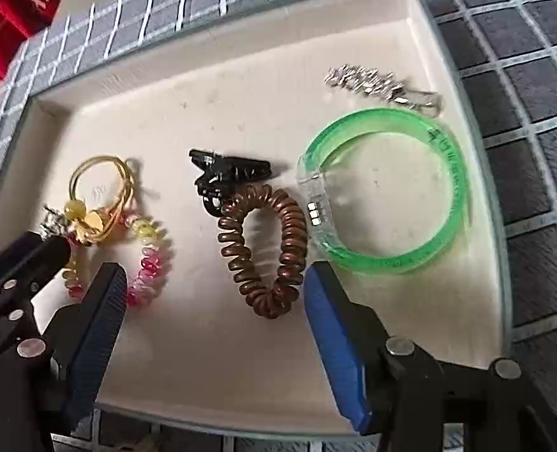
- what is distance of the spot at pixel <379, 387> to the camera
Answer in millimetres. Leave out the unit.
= 76
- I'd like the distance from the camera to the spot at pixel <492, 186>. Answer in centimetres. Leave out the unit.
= 12.8
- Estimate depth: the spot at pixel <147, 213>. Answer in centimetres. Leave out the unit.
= 21.2
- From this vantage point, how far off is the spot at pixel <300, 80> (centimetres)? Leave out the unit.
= 21.1
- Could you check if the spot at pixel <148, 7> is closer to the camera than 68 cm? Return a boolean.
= true
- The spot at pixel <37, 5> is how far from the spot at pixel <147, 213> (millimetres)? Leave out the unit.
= 741
